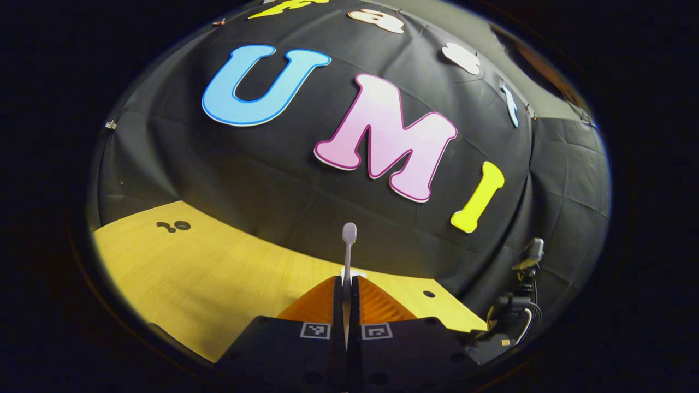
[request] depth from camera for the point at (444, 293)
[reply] 20.6 inches
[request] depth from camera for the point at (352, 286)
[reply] 4.6 inches
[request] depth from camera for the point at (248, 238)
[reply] 18.1 inches
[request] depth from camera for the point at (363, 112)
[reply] 15.4 inches
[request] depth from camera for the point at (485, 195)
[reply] 21.4 inches
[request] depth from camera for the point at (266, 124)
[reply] 13.9 inches
